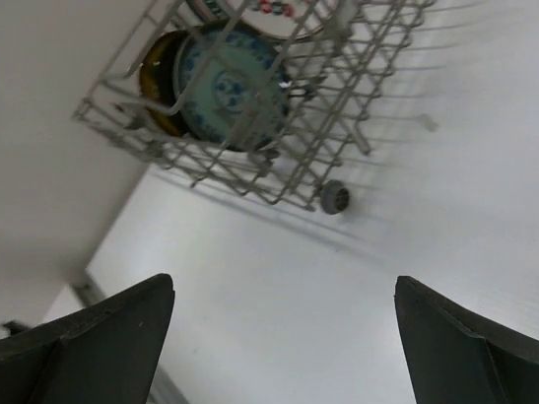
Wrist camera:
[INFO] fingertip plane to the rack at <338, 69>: 40 centimeters
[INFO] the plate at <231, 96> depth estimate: 46 centimeters
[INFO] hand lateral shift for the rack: Right 6 centimeters
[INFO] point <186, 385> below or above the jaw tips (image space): Below
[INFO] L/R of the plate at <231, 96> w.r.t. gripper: Left
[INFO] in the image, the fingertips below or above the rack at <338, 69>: Below
